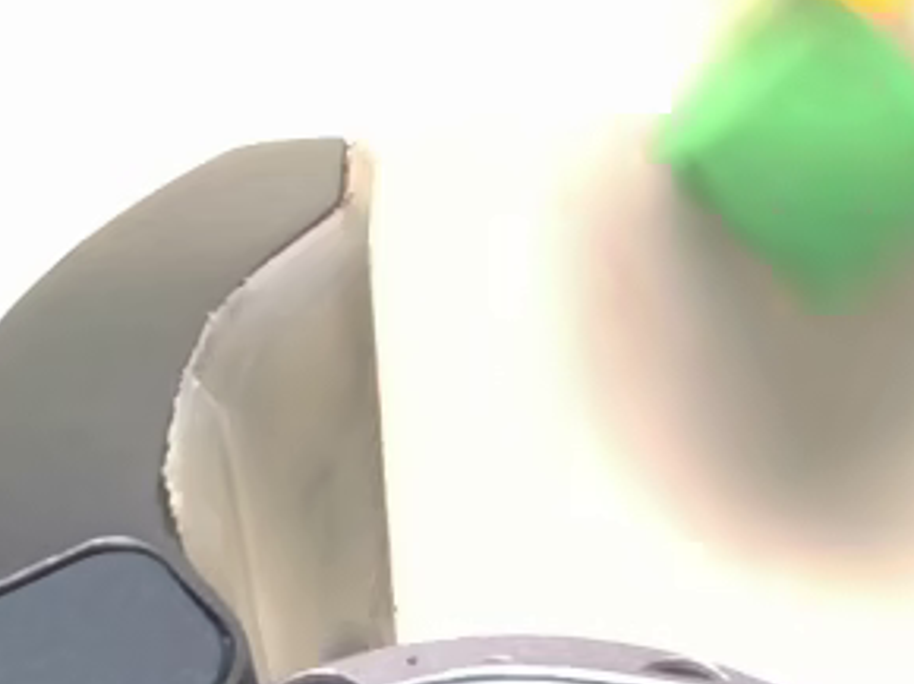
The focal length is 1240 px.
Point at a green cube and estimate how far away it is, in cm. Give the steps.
Location: (814, 137)
Edge pixels: (742, 236), (905, 52)
Size in pixels = sqrt((905 - 742)^2 + (236 - 52)^2) = 246 px
Actual size: about 4.1 cm
Depth = focal length * actual size / size in pixels = 1240 * 4.1 / 246 = 20.7 cm
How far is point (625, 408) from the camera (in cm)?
27.2
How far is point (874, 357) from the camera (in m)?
0.257
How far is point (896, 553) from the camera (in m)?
0.272
